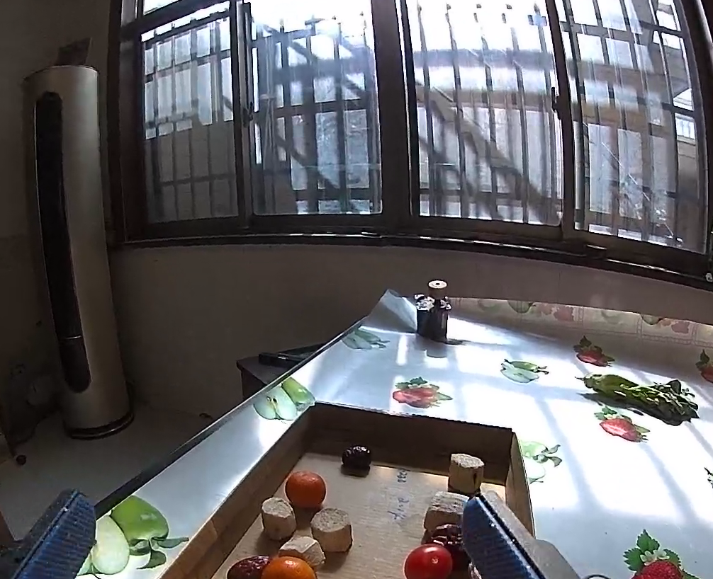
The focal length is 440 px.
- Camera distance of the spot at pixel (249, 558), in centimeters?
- 22.7 centimeters
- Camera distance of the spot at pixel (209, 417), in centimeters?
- 188.1 centimeters
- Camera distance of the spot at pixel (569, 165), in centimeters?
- 135.0 centimeters
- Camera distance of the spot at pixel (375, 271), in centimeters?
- 149.9 centimeters
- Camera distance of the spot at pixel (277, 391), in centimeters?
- 46.9 centimeters
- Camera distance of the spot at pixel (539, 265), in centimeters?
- 132.2 centimeters
